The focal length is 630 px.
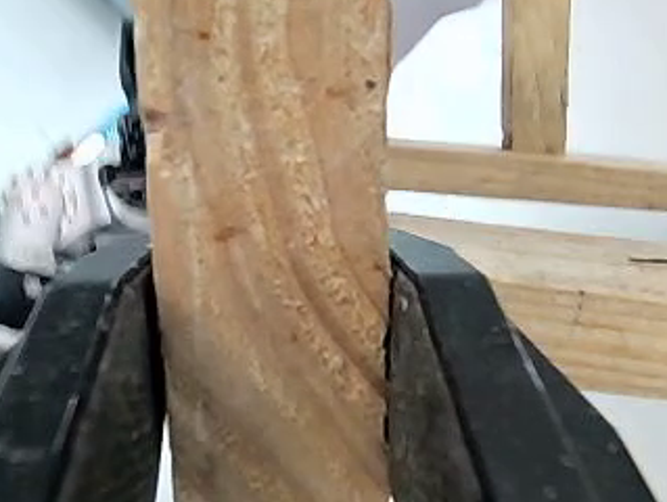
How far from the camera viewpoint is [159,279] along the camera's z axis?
78 mm

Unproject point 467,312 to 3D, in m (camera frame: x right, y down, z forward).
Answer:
(0.015, 0.007, 0.073)

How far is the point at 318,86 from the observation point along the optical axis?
0.078 metres

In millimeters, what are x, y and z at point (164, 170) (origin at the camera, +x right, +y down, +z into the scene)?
(-21, -10, 78)

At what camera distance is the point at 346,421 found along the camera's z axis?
8.5 centimetres

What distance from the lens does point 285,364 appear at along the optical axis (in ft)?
0.270

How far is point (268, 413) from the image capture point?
0.084 m

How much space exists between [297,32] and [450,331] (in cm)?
3.9

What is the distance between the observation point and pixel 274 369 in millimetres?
82

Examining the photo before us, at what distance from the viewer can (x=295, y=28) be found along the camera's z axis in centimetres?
7.6

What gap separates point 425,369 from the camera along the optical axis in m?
0.069

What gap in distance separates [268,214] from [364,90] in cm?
1.9

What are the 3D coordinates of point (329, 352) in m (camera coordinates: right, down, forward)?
(-0.001, 0.013, 0.082)

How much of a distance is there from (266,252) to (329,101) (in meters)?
0.020

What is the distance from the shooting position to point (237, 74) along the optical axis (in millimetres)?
77

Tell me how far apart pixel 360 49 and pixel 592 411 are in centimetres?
4.7
